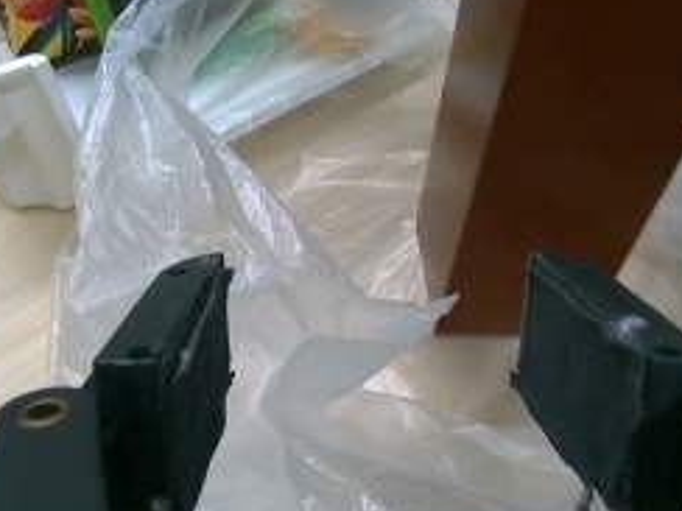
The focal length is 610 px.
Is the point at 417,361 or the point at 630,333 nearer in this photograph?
the point at 630,333

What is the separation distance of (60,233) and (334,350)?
0.183m

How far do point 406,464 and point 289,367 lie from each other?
0.070 metres

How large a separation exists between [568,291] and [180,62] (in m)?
0.179

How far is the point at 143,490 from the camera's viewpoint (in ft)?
0.236

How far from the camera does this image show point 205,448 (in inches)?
3.38

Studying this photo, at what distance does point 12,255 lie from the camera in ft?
0.833

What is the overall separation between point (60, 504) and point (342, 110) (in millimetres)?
298

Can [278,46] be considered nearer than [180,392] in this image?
No

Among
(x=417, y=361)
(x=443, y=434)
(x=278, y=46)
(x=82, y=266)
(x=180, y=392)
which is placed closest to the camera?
(x=180, y=392)

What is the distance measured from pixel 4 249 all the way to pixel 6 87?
7.8 cm

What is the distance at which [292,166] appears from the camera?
300 mm

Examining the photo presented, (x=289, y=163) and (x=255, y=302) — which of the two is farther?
(x=289, y=163)

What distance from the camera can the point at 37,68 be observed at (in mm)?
209

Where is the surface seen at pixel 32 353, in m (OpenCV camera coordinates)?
(-0.115, 0.036, 0.223)

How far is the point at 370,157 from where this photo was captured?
1.010 feet

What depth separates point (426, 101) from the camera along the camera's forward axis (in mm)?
341

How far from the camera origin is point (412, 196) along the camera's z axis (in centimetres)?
29.2

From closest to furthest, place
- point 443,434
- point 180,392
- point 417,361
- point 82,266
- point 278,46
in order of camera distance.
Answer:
point 180,392
point 82,266
point 443,434
point 417,361
point 278,46

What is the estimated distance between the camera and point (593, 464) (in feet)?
0.269

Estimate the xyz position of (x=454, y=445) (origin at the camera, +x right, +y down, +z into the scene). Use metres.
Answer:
(0.032, 0.055, 0.174)

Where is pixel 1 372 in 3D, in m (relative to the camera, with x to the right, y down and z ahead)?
(-0.123, 0.043, 0.217)

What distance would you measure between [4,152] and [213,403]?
195 mm
